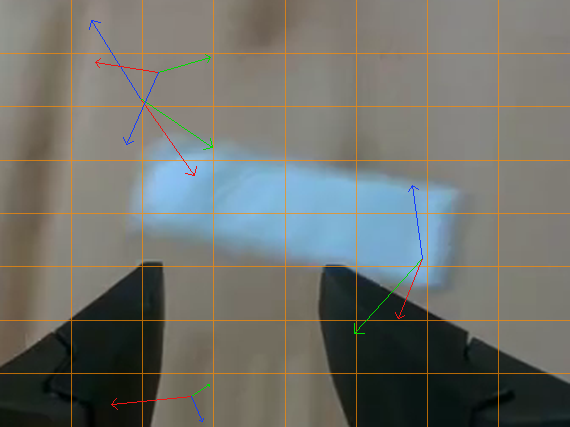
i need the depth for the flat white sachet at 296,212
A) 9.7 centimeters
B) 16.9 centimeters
B
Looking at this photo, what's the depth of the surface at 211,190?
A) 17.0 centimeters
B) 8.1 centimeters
A
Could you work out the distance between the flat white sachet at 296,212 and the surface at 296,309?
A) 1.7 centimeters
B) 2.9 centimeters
B
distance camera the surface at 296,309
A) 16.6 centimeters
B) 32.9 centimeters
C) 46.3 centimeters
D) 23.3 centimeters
A
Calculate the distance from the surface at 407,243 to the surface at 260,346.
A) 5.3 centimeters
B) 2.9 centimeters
A
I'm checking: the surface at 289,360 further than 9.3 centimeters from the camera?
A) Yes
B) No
A
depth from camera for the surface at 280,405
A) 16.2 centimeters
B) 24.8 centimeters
A
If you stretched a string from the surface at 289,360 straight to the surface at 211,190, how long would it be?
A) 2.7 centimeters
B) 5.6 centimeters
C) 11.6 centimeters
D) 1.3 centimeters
B
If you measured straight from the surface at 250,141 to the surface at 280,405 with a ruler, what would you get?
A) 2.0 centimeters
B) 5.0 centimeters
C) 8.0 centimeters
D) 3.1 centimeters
C
